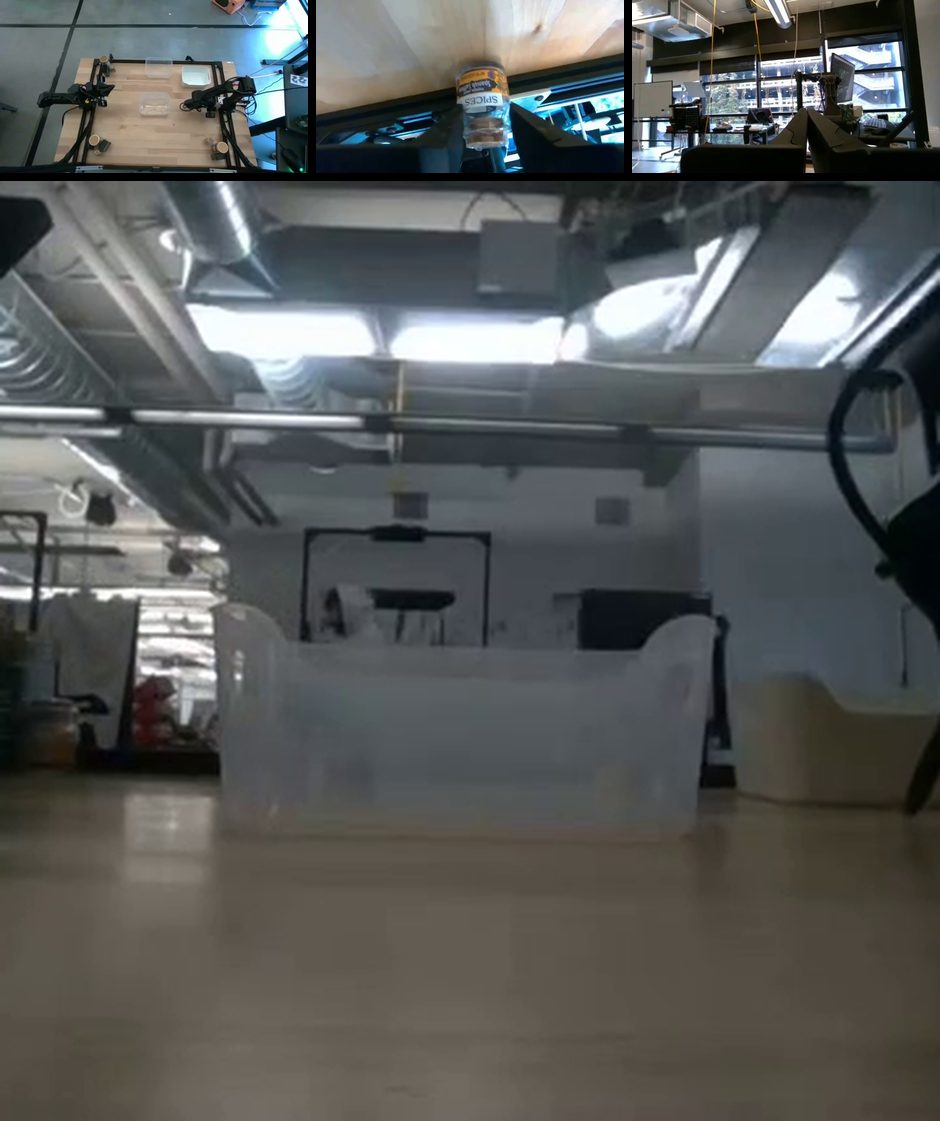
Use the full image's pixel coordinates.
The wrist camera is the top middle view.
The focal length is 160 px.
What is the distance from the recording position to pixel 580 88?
166 mm

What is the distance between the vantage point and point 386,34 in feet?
0.29

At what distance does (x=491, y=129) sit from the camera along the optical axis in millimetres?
100

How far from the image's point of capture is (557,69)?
0.483 ft

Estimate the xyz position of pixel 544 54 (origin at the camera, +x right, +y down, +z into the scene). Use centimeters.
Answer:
(6.3, -2.7, 13.0)

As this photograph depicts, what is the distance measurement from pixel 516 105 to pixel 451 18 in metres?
0.07

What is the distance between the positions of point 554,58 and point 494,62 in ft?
0.18

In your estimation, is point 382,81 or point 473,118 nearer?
point 473,118

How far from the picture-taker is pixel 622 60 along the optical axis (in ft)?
0.47

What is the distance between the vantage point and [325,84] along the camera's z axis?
115 mm

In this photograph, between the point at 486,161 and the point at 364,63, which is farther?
the point at 486,161

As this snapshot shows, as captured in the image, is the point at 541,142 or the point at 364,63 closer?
the point at 541,142

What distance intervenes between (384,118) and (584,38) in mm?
186

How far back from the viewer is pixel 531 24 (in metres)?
0.10

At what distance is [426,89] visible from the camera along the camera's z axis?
0.480 feet

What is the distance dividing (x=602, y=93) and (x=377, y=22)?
8.54 inches

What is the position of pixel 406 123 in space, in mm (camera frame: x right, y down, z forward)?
(-65, 39, 161)
